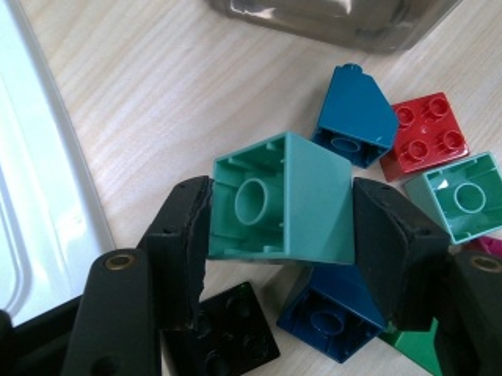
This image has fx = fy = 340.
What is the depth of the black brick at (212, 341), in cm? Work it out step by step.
Physical size: about 4.0 cm
Edge pixels: (173, 359), (265, 318)
Size in pixels = sqrt((265 - 173)^2 + (359 - 318)^2) = 101 px
Distance = focal length * physical size / size in pixels = 340 * 4.0 / 101 = 13.5 cm
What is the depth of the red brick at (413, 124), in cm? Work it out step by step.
Physical size: about 3.2 cm
Edge pixels: (405, 101), (429, 168)
Size in pixels = sqrt((429 - 405)^2 + (168 - 101)^2) = 71 px
Distance = focal length * physical size / size in pixels = 340 * 3.2 / 71 = 15.3 cm
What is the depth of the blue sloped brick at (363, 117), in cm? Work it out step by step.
Physical size: about 3.1 cm
Edge pixels: (324, 104), (397, 128)
Size in pixels = sqrt((397 - 324)^2 + (128 - 104)^2) = 77 px
Distance = focal length * physical size / size in pixels = 340 * 3.1 / 77 = 13.7 cm
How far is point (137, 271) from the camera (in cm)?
6.6
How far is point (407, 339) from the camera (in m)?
0.120
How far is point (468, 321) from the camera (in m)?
0.058
